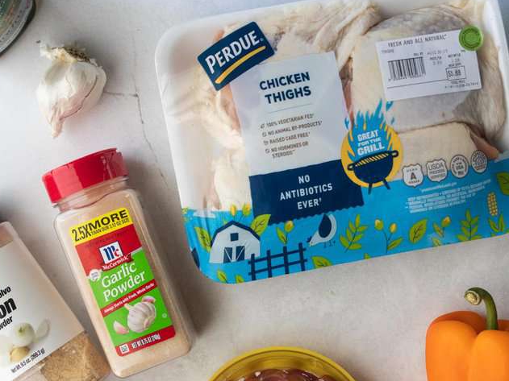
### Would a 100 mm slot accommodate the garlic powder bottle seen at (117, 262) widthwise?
yes

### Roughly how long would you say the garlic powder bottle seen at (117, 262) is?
151 mm

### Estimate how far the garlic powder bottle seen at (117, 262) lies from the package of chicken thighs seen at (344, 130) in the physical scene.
181 mm

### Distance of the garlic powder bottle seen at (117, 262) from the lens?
577 mm

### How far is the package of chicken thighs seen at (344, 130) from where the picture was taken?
585 mm

